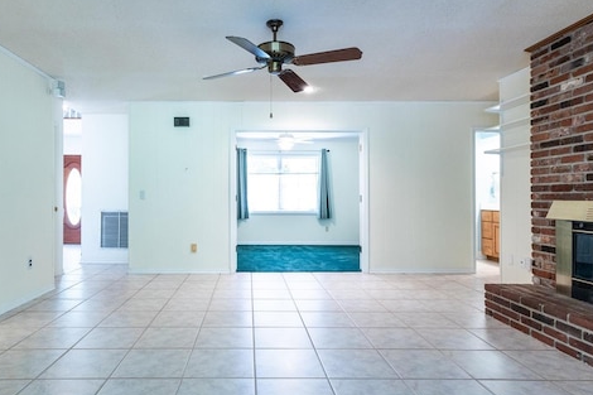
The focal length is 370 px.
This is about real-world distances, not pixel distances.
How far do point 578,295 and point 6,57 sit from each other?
5.07 meters

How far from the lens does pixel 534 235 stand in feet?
11.4

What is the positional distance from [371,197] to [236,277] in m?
2.11

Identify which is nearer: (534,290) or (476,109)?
(534,290)

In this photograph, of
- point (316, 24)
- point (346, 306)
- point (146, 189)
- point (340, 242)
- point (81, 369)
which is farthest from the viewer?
point (340, 242)

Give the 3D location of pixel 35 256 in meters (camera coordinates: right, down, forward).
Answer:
(-2.69, 0.61, 3.56)

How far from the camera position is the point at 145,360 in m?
2.18

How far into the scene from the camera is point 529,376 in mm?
2186

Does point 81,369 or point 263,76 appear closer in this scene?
point 81,369

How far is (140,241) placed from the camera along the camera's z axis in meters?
4.79

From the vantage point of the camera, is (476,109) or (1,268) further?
(476,109)

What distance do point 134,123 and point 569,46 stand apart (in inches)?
182

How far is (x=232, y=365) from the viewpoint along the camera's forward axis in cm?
217

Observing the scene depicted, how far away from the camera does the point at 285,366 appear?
2.18 m

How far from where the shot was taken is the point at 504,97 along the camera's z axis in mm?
4295

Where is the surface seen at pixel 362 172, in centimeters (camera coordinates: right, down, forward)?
(89, -34, 522)

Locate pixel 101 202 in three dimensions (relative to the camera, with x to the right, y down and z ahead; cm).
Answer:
(-308, 8, 555)

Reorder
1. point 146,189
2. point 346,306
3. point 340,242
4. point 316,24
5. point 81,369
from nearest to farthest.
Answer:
point 81,369 < point 316,24 < point 346,306 < point 146,189 < point 340,242

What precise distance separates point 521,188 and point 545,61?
1245mm

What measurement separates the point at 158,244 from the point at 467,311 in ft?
12.1

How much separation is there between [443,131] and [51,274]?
5.20 meters

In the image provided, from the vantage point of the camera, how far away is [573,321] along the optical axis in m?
2.50

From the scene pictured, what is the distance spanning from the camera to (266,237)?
813 cm
